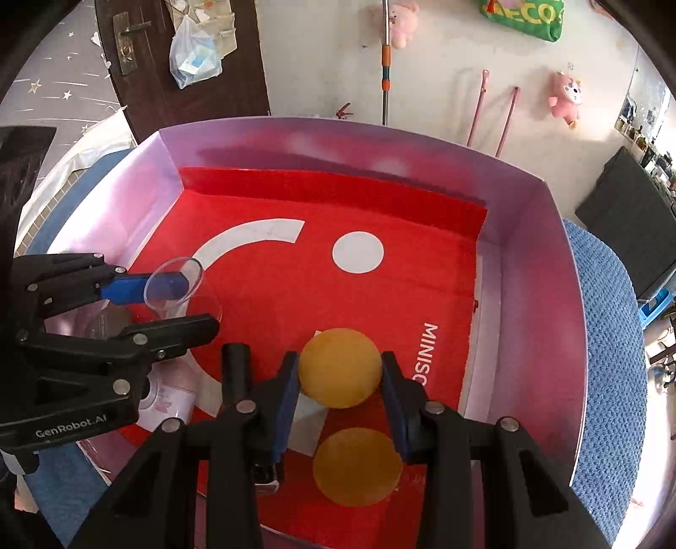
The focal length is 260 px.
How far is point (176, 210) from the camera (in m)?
0.195
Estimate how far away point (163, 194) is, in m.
0.204
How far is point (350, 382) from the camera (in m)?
0.107
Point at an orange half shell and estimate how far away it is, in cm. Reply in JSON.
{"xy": [340, 368], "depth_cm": 11.0}
